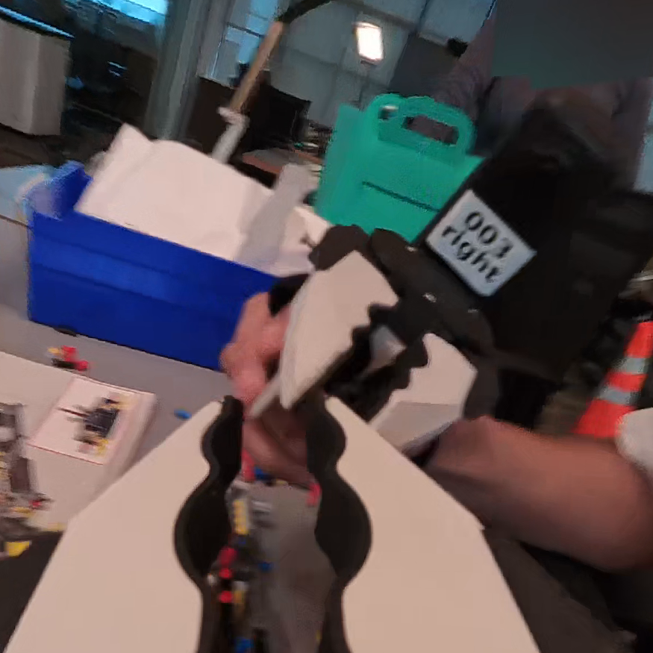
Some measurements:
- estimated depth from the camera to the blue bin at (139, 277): 51.4 centimetres
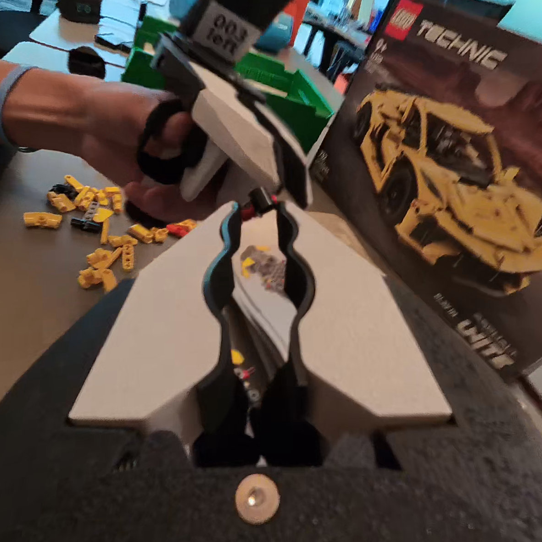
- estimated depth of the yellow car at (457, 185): 38.6 centimetres
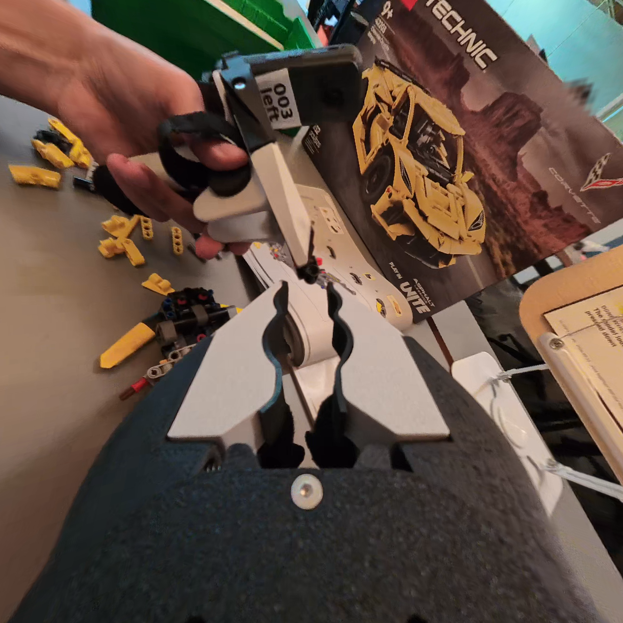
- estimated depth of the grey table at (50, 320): 17.4 centimetres
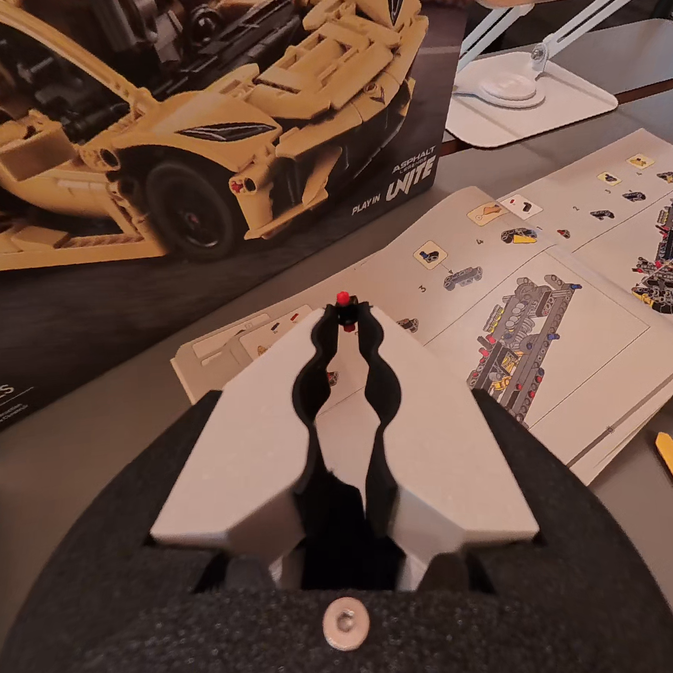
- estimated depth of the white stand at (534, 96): 44.4 centimetres
